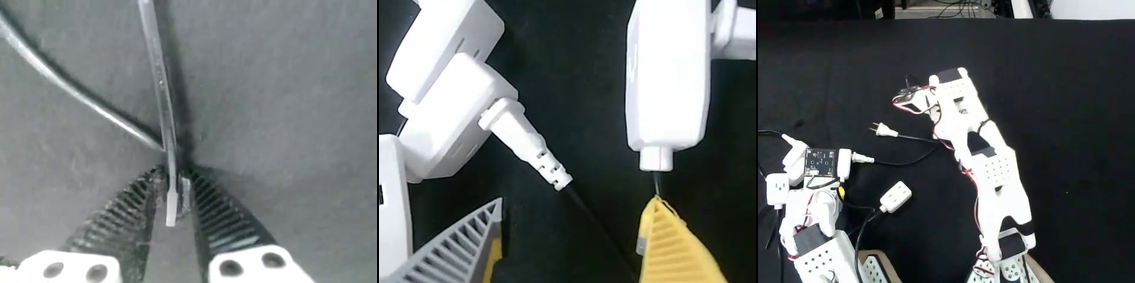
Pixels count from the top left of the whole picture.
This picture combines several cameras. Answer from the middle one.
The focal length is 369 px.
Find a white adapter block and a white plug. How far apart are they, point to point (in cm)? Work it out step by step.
White adapter block: pixel (667, 68), depth ≈ 10.7 cm
White plug: pixel (753, 29), depth ≈ 10.9 cm
Difference across the image ≈ 2.9 cm
Depth difference = 10.9 - 10.7 = 0.2 cm
Straight-line distance = √(difference across the image² + depth difference²) = √(2.9² + 0.2²) = 2.9 cm
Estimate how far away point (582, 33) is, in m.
0.150
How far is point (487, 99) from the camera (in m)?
0.131
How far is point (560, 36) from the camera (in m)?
0.153
